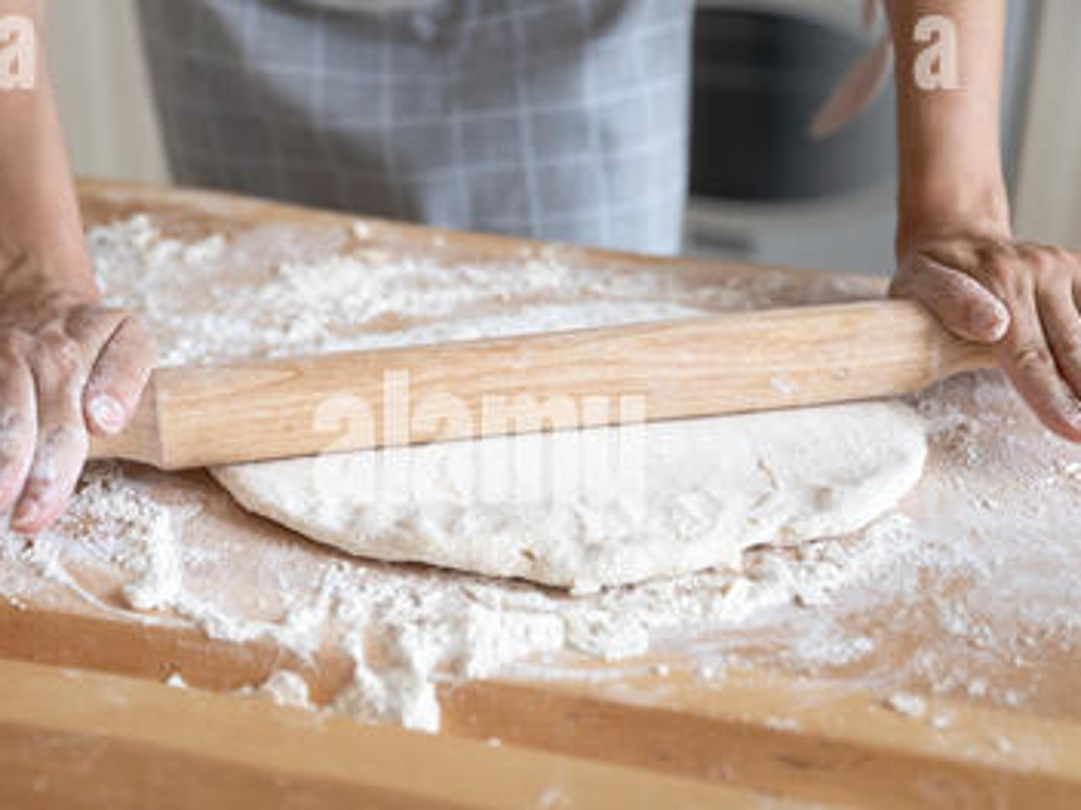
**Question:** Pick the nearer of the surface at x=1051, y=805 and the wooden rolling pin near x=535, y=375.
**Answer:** The surface at x=1051, y=805, it seems.

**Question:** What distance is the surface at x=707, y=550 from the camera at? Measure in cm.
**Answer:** The camera is 84.9 cm from the surface at x=707, y=550.

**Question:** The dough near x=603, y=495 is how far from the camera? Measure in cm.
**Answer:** Approximately 87.4 cm.

